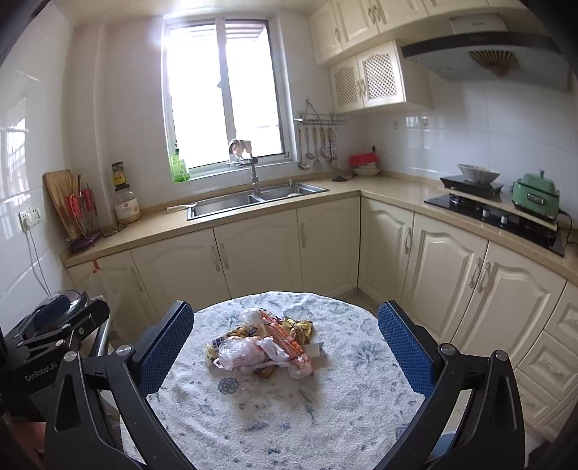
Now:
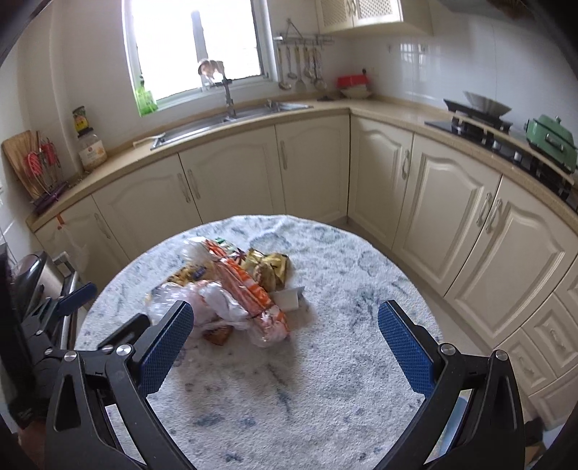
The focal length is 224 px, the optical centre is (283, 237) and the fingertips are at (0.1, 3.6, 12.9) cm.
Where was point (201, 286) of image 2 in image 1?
[255, 339]
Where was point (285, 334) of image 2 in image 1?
[311, 371]
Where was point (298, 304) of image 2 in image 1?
[319, 353]
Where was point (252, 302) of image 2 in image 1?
[292, 349]
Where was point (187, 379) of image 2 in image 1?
[240, 401]
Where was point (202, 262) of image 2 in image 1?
[255, 324]
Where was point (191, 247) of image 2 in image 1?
[249, 314]
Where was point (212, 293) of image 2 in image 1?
[267, 344]
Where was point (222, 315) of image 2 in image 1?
[272, 358]
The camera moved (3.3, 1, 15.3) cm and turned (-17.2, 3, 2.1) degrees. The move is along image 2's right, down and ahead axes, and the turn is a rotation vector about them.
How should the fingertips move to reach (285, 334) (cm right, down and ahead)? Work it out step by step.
Same point in image 1: (311, 371)
Lens distortion: too large to triangulate
Depth: about 23.0 cm
Right of the camera: about 0.2 cm
Down from the camera: about 10.6 cm
Offset = (right, down, depth) - fingertips = (0.2, 10.6, 23.0) - (0.1, 3.6, 12.9) = (0.1, 7.0, 10.1) cm
Between the fingers? no
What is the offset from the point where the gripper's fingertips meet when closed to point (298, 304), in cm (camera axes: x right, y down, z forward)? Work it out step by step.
Same point in image 1: (319, 353)
Lens distortion: too large to triangulate
Depth: about 27.1 cm
Right of the camera: about 1.8 cm
Down from the camera: about 8.3 cm
Offset = (right, down, depth) - fingertips = (1.8, 8.3, 27.1) - (0.1, 3.6, 12.9) = (1.7, 4.7, 14.2) cm
Between the fingers? no
